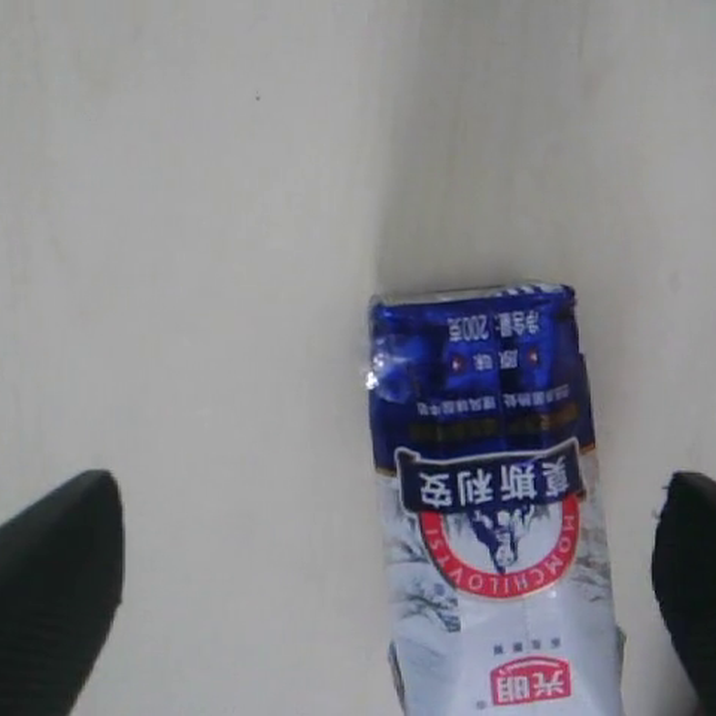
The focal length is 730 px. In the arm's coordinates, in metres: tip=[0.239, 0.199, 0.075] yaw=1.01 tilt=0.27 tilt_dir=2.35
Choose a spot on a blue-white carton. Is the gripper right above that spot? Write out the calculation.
Blue-white carton: at (488, 478)
Where the gripper would land: (379, 444)
Gap right in the image: about 0.024 m
Gap up in the image: about -0.005 m
Image right, in the arm's axes = (cos(yaw), sin(yaw)) = (cos(1.01), sin(1.01)) = (0.532, 0.847)
Image up, in the arm's axes = (-sin(yaw), cos(yaw)) = (-0.847, 0.532)
Move = gap right * image right + gap up * image up = 0.024 * (0.532, 0.847) + (-0.005) * (-0.847, 0.532) = (0.017, 0.018) m
Goal = tip + move = (0.239, 0.199) + (0.017, 0.018) = (0.256, 0.217) m
Distance to move = sqrt(0.017^2 + 0.018^2) = 0.025 m
Lined up (within 0.02 m)? 0.025 >= 0.02, so no
